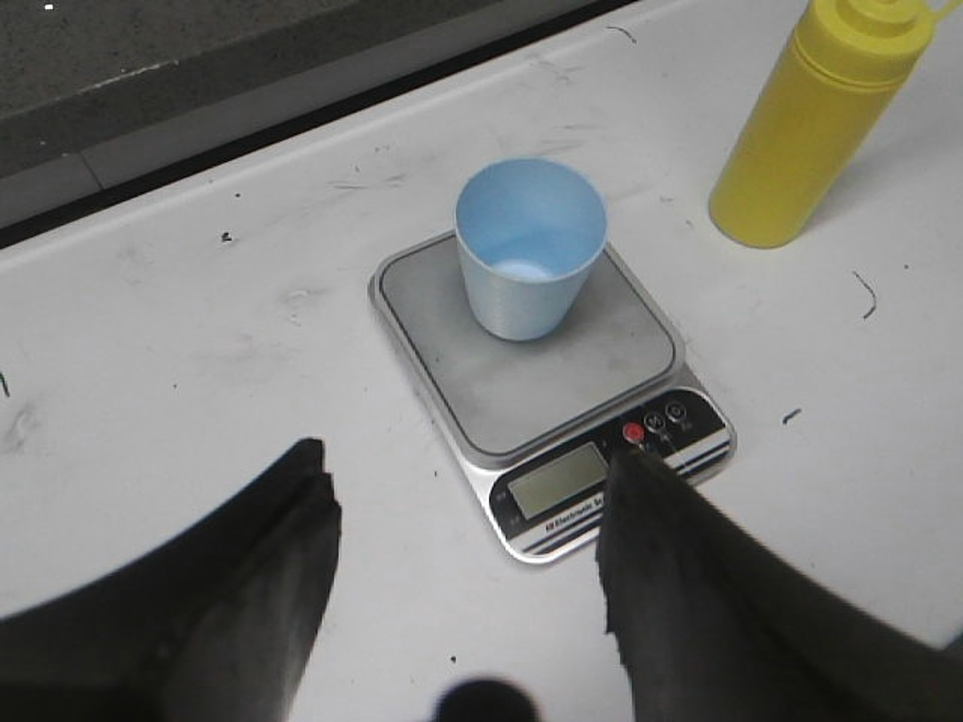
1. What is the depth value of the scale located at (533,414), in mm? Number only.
396
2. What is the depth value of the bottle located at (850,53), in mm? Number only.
362
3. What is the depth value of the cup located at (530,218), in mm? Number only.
397
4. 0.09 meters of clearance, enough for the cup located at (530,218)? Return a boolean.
true
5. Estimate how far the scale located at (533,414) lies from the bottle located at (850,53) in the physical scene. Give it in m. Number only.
0.238
